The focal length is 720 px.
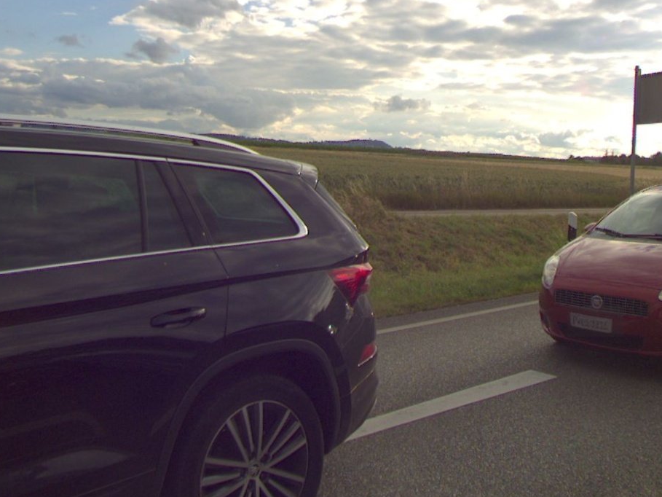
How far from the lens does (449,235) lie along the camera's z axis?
14.8m

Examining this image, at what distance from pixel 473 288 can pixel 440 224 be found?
6004 mm

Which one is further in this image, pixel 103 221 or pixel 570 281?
pixel 570 281

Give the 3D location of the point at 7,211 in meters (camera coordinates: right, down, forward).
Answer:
(-1.11, -0.12, 2.44)

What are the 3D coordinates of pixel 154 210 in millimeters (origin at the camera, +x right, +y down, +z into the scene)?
(-680, -141, 2762)

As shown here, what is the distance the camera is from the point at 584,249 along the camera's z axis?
6225 mm

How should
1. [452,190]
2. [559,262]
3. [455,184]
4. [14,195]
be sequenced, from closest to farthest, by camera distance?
1. [14,195]
2. [559,262]
3. [452,190]
4. [455,184]

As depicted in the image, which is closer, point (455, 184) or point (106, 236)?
point (106, 236)

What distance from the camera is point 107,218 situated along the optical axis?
2829mm

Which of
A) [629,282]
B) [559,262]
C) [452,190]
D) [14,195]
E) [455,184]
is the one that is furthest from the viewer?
[455,184]

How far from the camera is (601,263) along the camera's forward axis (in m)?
5.90

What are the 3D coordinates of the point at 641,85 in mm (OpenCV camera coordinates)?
(6469, -3282, 15025)

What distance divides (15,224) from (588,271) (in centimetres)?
465

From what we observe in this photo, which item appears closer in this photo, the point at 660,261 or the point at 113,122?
the point at 113,122

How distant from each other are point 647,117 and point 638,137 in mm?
486

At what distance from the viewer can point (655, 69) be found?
47.9 feet

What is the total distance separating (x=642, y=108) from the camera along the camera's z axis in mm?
15065

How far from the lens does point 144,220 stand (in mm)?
2665

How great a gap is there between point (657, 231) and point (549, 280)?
3.22 feet

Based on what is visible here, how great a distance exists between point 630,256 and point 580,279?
427 mm

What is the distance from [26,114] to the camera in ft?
8.25

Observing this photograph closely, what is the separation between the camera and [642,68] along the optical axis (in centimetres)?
1493

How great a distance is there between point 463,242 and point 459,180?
1000cm
